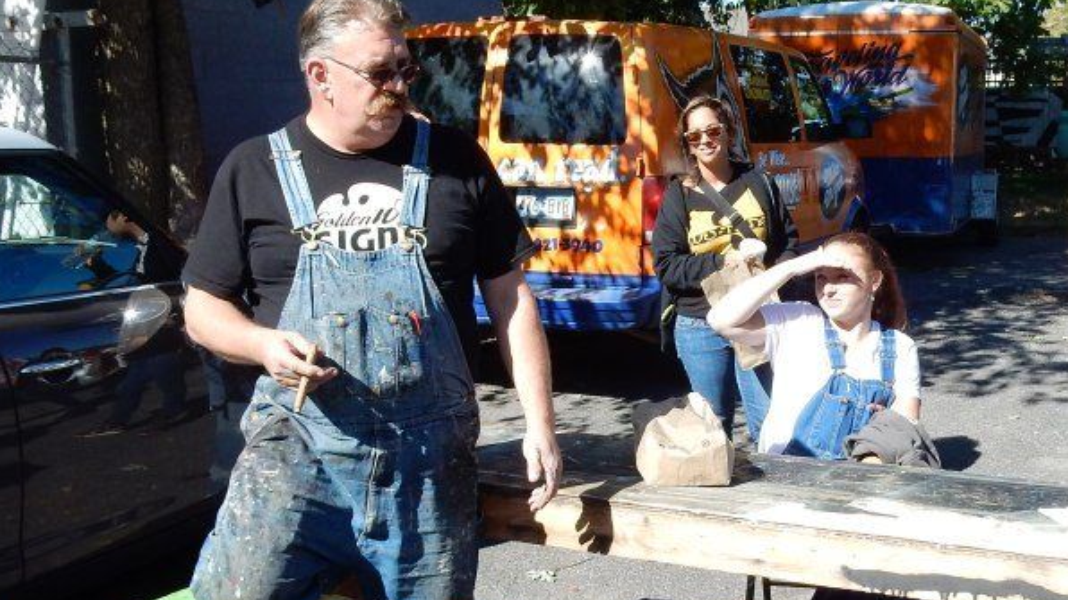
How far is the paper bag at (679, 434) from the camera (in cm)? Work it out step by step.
Edge pixels: (635, 450), (735, 449)
Real size ≈ 25.7 cm
Apparent size = sqrt((735 - 635)^2 + (450 - 449)^2) = 100 px
Focal length ≈ 1500 px
Distance from the camera = focal length * real size / apparent size = 1500 * 25.7 / 100 = 385.5 cm
